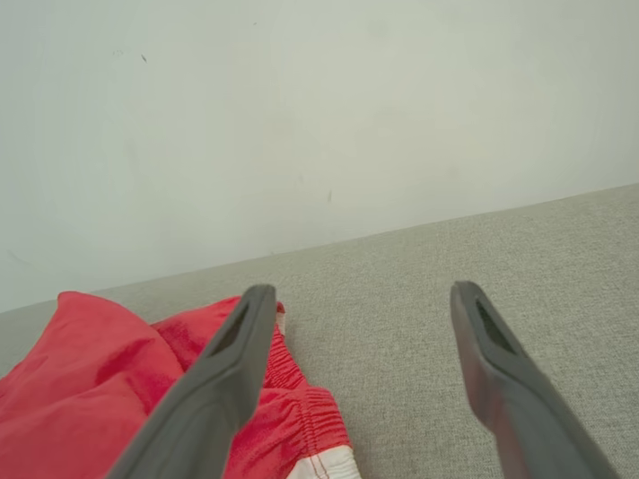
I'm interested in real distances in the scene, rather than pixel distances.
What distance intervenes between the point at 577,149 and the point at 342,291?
0.401 m

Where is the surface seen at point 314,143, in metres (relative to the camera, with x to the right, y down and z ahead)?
(-0.005, -0.133, 0.630)

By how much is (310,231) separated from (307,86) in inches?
8.03

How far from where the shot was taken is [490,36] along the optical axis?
20.81 inches

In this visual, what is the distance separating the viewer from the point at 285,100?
24.34 inches

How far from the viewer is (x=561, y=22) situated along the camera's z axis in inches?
19.83

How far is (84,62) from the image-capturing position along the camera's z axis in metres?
0.666

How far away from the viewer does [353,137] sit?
61.5 cm

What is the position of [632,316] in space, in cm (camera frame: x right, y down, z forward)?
(18.5, 4.4, 23.4)

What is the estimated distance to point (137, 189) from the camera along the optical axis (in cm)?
72.5

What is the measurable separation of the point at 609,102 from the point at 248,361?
0.603m

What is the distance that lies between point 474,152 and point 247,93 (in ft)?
1.030

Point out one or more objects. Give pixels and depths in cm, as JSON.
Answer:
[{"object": "garment", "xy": [74, 393], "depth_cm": 28.2}]

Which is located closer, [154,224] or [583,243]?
[583,243]

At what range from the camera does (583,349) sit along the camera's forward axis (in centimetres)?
22.4

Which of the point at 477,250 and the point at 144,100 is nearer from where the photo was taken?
the point at 477,250

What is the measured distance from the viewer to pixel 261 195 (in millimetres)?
680

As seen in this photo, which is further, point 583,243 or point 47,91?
point 47,91
